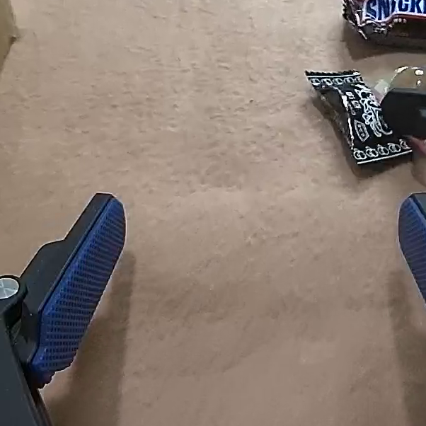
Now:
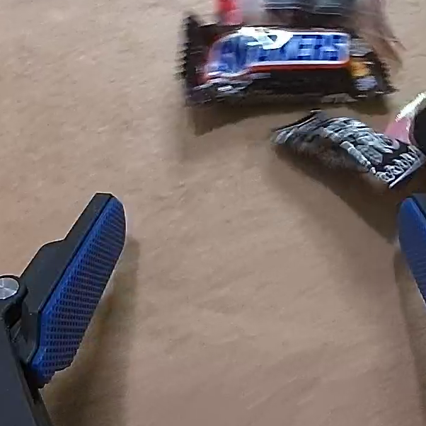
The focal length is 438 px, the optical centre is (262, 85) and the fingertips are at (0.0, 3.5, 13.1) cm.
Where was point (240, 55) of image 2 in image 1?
[383, 7]
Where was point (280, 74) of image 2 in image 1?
[413, 22]
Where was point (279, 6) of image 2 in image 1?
out of view
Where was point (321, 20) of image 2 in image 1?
out of view
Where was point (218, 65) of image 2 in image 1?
[366, 13]
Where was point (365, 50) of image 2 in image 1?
out of view
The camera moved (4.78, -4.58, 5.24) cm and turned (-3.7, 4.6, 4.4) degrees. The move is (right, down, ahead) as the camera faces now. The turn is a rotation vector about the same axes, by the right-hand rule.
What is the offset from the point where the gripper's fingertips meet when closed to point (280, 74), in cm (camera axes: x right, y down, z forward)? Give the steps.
Same point in image 1: (413, 22)
Lens distortion: too large to triangulate
Depth ≈ 15.5 cm
Right of the camera = (x − centre x) × depth ÷ focal length = (280 − 262) × 15.5 ÷ 438 = 0.6 cm
Down from the camera = (y − centre y) × depth ÷ focal length = (74 − 85) × 15.5 ÷ 438 = -0.4 cm
From the fingertips = (right, down, depth) − fingertips = (0.6, -0.4, 15.5) − (0.0, 3.5, 13.1) = (0.6, -3.9, 2.4) cm
Between the fingers? no
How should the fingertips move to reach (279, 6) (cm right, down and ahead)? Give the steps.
Same point in image 1: out of view, so can't triangulate
Depth ≈ 17.1 cm
Right of the camera = (x − centre x) × depth ÷ focal length = (279 − 262) × 17.1 ÷ 438 = 0.7 cm
Down from the camera = (y − centre y) × depth ÷ focal length = (6 − 85) × 17.1 ÷ 438 = -3.1 cm
From the fingertips = (right, down, depth) − fingertips = (0.7, -3.1, 17.1) − (0.0, 3.5, 13.1) = (0.7, -6.6, 4.0) cm
Between the fingers? no
